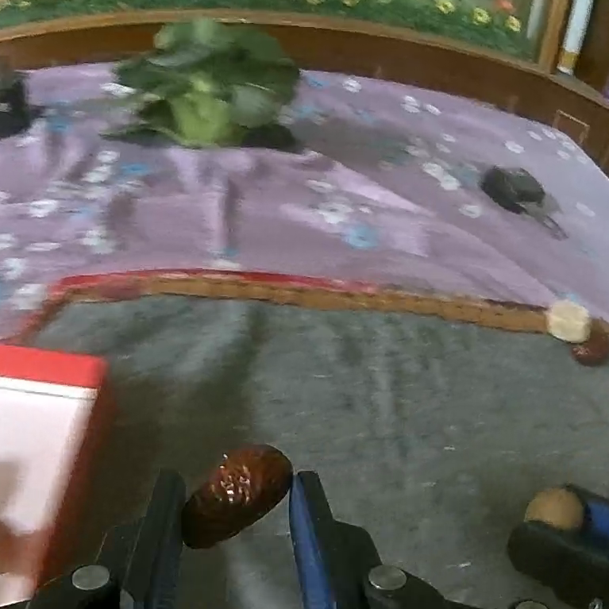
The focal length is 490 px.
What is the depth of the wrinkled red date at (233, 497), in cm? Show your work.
True size ≈ 1.7 cm
Opposite edges: (210, 474), (257, 521)
Size in the image = √((257 − 210)² + (521 − 474)²) = 66 px
Distance = focal length × true size / size in the image = 490 × 1.7 / 66 = 12.6 cm
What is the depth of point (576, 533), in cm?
12.1
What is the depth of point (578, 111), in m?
1.02
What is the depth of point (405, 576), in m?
0.08
